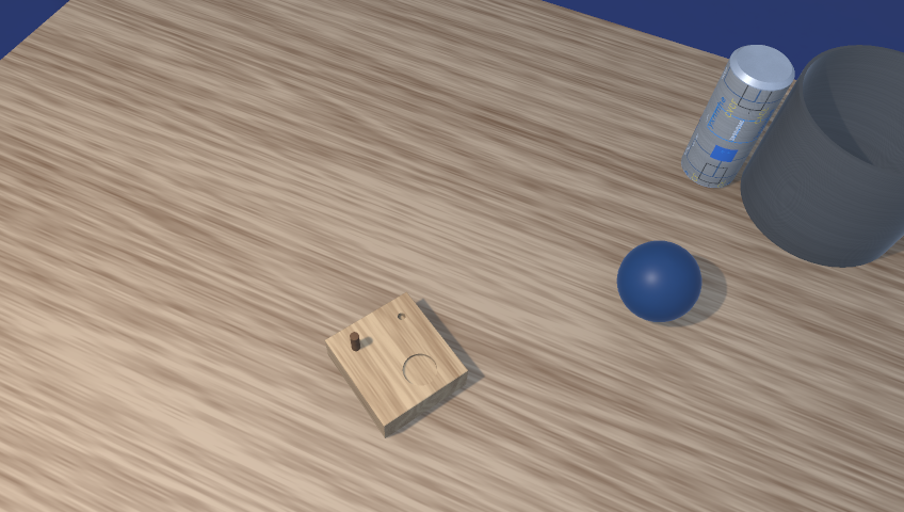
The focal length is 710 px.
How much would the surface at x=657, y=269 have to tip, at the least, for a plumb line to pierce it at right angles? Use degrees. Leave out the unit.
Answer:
24
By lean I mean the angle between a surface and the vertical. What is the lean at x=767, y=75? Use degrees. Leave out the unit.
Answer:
90
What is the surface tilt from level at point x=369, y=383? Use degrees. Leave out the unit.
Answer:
0
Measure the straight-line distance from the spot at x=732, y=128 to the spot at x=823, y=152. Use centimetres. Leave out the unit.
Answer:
8
